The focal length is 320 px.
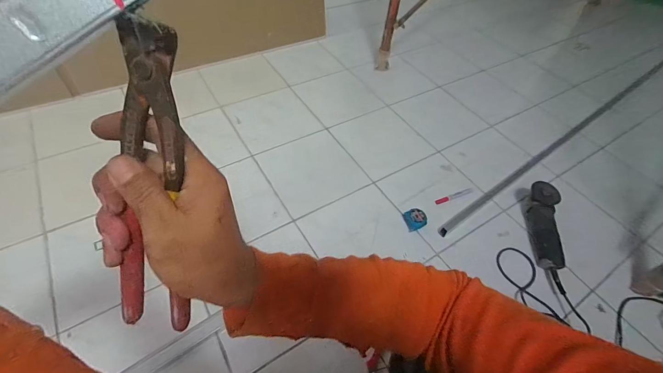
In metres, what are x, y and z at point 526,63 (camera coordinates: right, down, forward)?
(0.866, -0.546, 1.407)

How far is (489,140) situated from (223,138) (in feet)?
3.20

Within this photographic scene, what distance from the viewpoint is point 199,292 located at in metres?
0.21

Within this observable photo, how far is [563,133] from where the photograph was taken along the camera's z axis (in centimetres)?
127.4

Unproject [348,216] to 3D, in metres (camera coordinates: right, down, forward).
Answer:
(0.050, 0.089, 0.940)

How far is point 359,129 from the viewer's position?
117.6 cm

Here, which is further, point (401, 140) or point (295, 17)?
point (295, 17)

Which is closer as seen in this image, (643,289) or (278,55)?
(643,289)

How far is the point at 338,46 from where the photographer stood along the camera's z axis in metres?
1.47

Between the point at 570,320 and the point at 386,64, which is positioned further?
the point at 386,64

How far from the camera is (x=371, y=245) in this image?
2.978 ft

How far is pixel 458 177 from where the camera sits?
1036mm

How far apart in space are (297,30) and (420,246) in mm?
1238

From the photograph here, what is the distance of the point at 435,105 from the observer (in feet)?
4.31

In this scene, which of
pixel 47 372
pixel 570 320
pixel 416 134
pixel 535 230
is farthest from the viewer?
pixel 416 134

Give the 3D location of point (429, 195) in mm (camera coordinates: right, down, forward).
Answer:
(316, 29, 1014)

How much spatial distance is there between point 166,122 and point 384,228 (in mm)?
783

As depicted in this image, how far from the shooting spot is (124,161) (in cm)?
20.4

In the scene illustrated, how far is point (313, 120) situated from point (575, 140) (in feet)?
3.40

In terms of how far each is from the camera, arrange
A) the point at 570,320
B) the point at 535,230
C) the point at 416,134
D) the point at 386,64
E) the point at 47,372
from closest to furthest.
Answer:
the point at 47,372
the point at 570,320
the point at 535,230
the point at 416,134
the point at 386,64

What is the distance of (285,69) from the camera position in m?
1.51

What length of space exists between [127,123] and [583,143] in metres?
1.51

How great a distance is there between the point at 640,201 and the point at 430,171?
683 millimetres
